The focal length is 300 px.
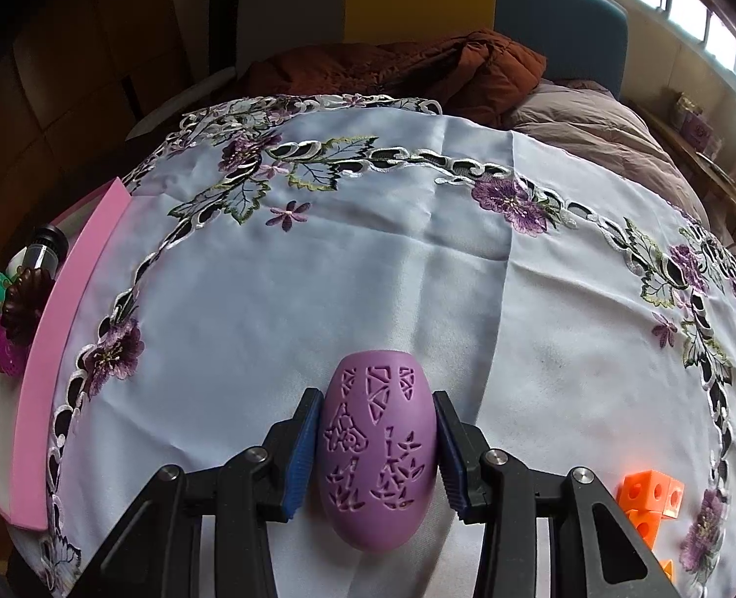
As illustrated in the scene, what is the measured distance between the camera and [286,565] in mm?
79

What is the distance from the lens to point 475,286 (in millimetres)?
152

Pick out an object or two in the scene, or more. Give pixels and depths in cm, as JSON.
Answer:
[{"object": "embroidered tablecloth", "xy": [327, 281], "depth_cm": 15.4}, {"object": "egg-shaped purple shell", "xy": [376, 455], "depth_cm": 8.5}]

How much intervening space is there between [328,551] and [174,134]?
454 mm

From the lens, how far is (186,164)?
0.24 meters

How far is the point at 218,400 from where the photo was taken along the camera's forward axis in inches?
4.65

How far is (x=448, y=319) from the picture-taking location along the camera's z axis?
0.14m

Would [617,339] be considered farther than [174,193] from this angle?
No

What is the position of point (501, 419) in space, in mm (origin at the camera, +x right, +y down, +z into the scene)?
(57, 51, 113)

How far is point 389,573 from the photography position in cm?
7.8

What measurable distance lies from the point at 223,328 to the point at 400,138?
0.695ft

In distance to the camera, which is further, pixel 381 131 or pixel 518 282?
pixel 381 131

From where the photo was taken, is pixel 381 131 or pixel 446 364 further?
pixel 381 131

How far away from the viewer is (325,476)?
8.7 cm

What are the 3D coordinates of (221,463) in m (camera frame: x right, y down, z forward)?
(-0.062, 0.068, 0.102)

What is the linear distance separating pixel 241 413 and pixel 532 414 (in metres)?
0.13

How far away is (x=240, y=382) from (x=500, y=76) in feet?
1.83

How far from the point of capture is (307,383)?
0.12 m
